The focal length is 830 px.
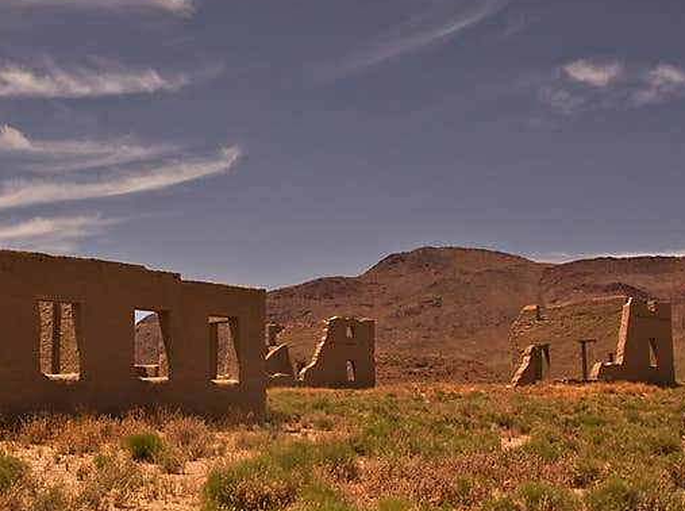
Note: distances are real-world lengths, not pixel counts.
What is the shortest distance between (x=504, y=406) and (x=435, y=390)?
9.51 m

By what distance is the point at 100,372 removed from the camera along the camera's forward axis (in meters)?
16.0

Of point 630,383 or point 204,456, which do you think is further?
point 630,383

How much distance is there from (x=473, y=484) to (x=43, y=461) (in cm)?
595

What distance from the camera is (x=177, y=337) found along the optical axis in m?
17.7

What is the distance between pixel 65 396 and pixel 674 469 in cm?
1049

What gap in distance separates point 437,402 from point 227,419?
880cm

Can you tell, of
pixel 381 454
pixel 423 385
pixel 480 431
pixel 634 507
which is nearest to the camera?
pixel 634 507

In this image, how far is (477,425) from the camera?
16.9 meters

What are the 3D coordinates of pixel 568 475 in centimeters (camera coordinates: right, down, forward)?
(272, 266, 1011)

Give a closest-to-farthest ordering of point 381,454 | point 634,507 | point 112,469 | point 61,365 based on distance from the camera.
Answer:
point 634,507 → point 112,469 → point 381,454 → point 61,365

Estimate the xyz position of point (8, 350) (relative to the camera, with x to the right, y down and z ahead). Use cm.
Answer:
(-598, 171, 1436)

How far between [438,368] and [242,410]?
1635 inches

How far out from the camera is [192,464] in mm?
11526

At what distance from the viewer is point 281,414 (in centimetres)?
1982

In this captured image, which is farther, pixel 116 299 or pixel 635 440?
pixel 116 299

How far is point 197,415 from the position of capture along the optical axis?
17700 mm

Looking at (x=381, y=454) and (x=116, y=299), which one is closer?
(x=381, y=454)

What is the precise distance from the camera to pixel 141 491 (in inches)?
357

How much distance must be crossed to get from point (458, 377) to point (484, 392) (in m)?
28.8

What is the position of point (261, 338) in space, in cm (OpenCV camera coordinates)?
(-197, 202, 1985)

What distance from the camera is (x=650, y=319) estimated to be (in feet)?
108

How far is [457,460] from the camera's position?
10668 millimetres
